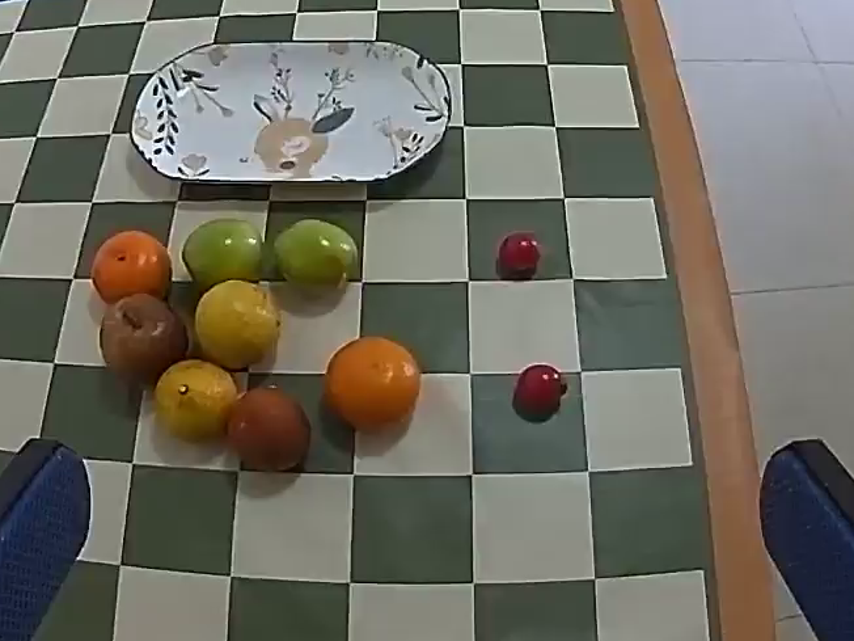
checking depth order, the empty oval floral plate or the orange nearer the camera? Tell me briefly.
Answer:
The orange, it seems.
Set the gripper width for the orange: how wide is it? Tell me briefly.
Answer:
Close to 2.6 in.
The orange at (375,383) is how far from the empty oval floral plate at (294,114)? Tell me briefly.
Answer:
Roughly 10.9 in in a straight line.
